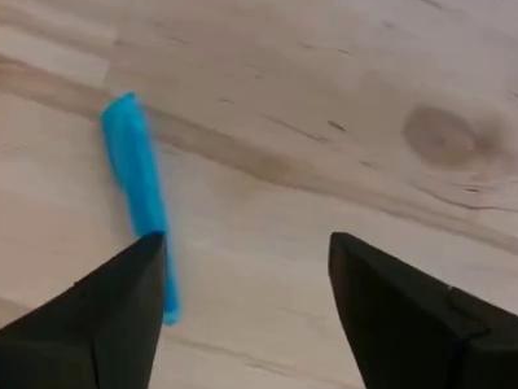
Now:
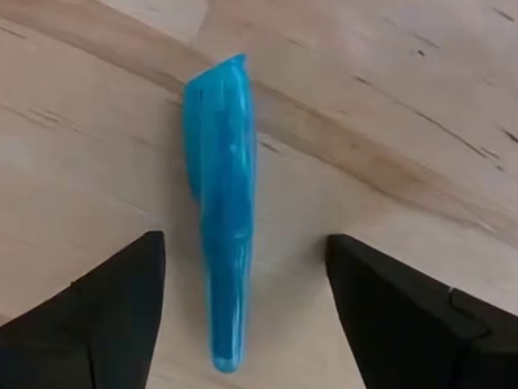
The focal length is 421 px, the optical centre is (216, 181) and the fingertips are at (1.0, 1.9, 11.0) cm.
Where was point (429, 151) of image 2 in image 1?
[282, 142]
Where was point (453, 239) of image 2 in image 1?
[320, 205]
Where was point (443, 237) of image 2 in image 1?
[312, 204]
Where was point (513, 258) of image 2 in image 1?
[369, 215]
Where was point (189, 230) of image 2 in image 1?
[122, 214]
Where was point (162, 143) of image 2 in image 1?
[95, 157]
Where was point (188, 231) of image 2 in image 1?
[121, 215]
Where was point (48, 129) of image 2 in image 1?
[14, 154]
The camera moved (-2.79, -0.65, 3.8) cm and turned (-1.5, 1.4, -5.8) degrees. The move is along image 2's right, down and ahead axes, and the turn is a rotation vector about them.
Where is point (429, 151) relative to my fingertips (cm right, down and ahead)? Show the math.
In image 1: (282, 142)
Lens distortion: small
Corrected for the turn = (282, 142) rotated by (1.5, -1.4, 5.8) degrees = (276, 137)
Shift in x = 276 - 429 = -153 px
Pixels from centre = 276 - 216 = 60 px
Depth = (focal length * move right - pixels from centre * move ahead) / shift = (421 * (-2.79) - 60 * 3.8) / (-153) = (-1174.59 - 228) / (-153) = -1402.59 / (-153) = 9.2 cm
Right of the camera = (x - centre x) * depth / focal length = (429 - 216) * 9.2 / 421 = 4.7 cm
Down from the camera = (y - centre y) * depth / focal length = (151 - 181) * 9.2 / 421 = -0.7 cm
From the fingertips = (right, down, depth) - fingertips = (4.7, -0.7, 9.2) - (1.0, 1.9, 11.0) = (3.7, -2.6, -1.8) cm
Between the fingers? no
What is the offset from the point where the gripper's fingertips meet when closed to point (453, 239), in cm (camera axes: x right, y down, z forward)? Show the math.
In image 1: (320, 205)
Lens distortion: small
Corrected for the turn = (320, 205) rotated by (1.5, -1.4, 5.8) degrees = (307, 204)
Shift in x = 307 - 453 = -146 px
Pixels from centre = 307 - 216 = 91 px
Depth = (focal length * move right - pixels from centre * move ahead) / shift = (421 * (-2.79) - 91 * 3.8) / (-146) = (-1174.59 - 345.8) / (-146) = -1520.39 / (-146) = 10.4 cm
Right of the camera = (x - centre x) * depth / focal length = (453 - 216) * 10.4 / 421 = 5.9 cm
Down from the camera = (y - centre y) * depth / focal length = (239 - 181) * 10.4 / 421 = 1.4 cm
From the fingertips = (right, down, depth) - fingertips = (5.9, 1.4, 10.4) - (1.0, 1.9, 11.0) = (4.9, -0.5, -0.6) cm
Between the fingers? maybe
